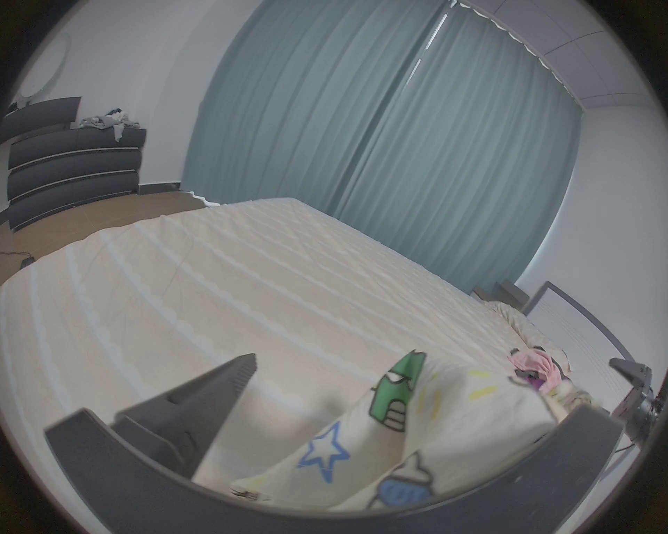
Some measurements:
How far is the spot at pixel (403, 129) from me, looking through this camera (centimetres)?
Somewhere near 99.4 centimetres.
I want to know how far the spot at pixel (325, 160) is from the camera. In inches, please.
Looks like 46.3 inches.
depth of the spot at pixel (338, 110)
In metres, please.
Looks like 1.018 metres.
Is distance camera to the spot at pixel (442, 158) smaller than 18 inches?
no
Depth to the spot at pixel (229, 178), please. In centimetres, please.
135.0 centimetres, roughly.
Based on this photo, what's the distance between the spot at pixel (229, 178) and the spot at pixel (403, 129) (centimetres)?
Estimated: 144.1 centimetres.
